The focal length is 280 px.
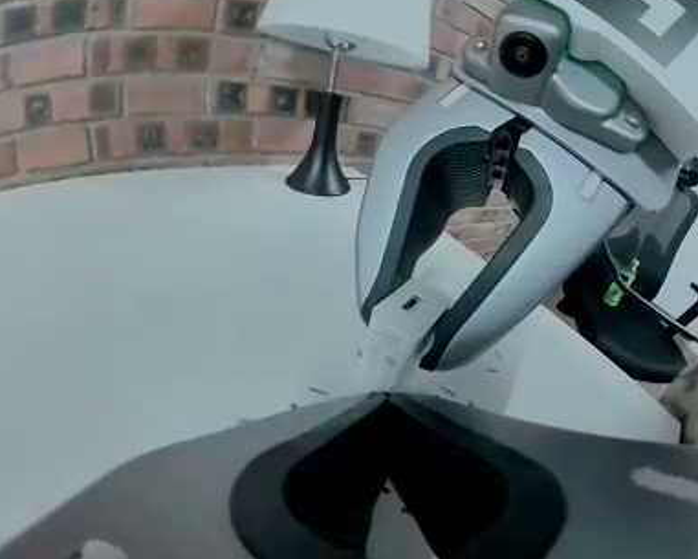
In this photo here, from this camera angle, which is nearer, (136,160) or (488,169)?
(488,169)

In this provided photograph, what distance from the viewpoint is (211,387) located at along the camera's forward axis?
0.135 m

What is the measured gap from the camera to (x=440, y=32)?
39.8 cm

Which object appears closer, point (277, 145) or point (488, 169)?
point (488, 169)

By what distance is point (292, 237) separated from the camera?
0.873ft

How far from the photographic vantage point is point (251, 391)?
0.139 m

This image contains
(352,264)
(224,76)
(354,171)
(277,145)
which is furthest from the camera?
(354,171)

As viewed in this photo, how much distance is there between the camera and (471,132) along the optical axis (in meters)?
0.107

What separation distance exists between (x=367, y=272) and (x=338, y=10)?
255mm

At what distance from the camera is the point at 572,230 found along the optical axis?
9.4 centimetres

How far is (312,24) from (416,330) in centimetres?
27.7

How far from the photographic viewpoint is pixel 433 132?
0.114 metres

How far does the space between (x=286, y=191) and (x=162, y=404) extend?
298 mm

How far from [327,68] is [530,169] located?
42.3 centimetres

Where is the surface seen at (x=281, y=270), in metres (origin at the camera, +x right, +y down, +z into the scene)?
(-0.055, -0.007, 0.223)

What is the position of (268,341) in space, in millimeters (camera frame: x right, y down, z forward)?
(-49, 38, 166)

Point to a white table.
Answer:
[66,330]

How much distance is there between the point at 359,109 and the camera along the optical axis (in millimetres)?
440
